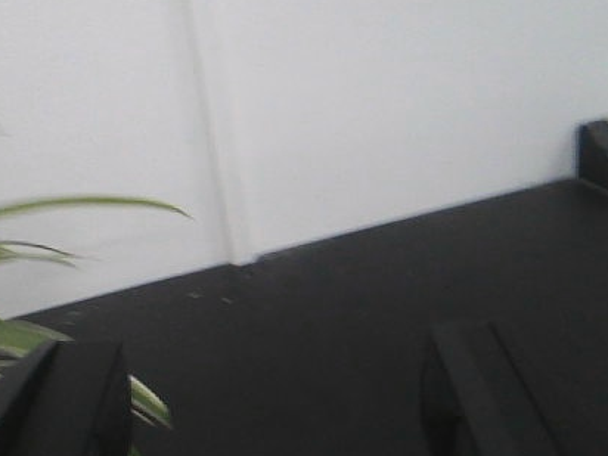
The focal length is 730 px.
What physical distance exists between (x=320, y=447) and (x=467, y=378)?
0.465 metres

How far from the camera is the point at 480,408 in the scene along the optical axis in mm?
96

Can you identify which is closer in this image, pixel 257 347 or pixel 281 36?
pixel 257 347

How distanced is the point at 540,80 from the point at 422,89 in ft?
0.496

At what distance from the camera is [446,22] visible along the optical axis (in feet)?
2.661

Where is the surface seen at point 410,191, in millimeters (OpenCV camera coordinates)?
(129, -45, 881)

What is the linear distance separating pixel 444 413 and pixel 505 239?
73.0 centimetres

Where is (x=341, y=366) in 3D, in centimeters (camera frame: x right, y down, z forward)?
(3.2, 11.9, 63.2)

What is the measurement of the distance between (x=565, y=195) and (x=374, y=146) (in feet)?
0.793

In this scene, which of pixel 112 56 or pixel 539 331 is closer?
pixel 539 331

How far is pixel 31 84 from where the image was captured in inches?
27.80

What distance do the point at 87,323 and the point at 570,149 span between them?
0.615 metres

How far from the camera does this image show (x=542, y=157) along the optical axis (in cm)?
91.7

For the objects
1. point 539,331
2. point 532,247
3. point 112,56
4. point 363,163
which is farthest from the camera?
point 363,163

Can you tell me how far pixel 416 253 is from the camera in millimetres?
803

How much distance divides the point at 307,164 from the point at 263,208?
0.235ft

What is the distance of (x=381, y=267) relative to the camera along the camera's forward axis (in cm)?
78.4

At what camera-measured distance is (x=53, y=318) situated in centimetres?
77.7

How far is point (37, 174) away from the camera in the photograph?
2.432ft

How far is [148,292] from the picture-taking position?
31.45 inches

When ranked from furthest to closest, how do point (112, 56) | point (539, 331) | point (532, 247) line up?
point (532, 247), point (112, 56), point (539, 331)

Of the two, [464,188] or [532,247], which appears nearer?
[532,247]

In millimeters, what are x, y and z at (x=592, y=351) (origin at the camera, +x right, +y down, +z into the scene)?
(234, 100, 612)
